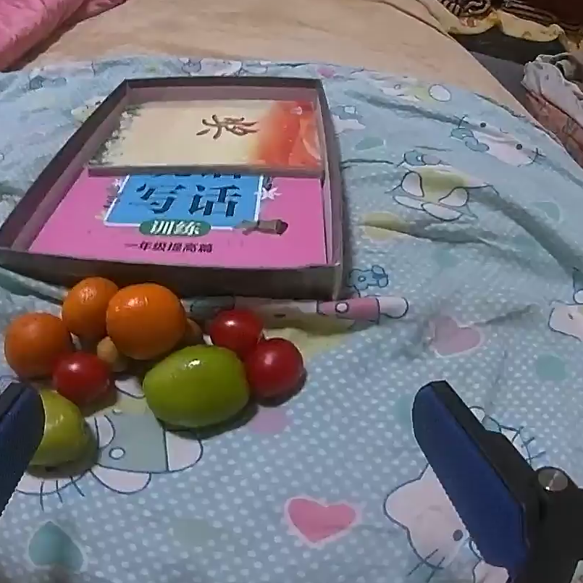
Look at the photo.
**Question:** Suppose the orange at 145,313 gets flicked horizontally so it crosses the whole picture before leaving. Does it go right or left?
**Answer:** right

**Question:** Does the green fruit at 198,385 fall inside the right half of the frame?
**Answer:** no

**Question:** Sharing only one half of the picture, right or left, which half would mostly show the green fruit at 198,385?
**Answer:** left

